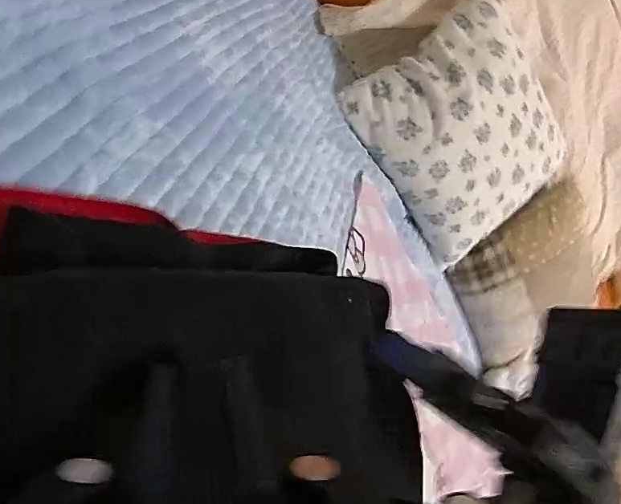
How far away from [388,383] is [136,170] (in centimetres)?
19.7

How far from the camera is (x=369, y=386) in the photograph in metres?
0.241

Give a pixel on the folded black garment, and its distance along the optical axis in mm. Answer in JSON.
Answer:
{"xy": [153, 332], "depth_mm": 139}

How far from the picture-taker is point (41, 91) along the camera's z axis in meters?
0.242

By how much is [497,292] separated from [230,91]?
0.746 meters

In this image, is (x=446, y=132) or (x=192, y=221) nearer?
(x=192, y=221)

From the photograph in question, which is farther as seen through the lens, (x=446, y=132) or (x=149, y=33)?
(x=446, y=132)

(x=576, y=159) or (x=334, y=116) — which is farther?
(x=576, y=159)

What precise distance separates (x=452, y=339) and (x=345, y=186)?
414 mm

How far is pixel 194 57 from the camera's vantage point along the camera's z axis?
0.397 metres

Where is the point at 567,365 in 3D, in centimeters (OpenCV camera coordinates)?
(17.8, 7.3, 29.7)

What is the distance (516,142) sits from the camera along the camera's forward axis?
79.4 cm

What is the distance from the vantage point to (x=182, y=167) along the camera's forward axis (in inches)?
13.35

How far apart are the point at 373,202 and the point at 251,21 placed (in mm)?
291

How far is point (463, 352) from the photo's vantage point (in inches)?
38.32

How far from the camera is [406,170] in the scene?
2.497ft

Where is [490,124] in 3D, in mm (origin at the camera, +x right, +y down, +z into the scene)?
(299, -199, 748)

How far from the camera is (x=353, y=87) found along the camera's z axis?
2.384ft
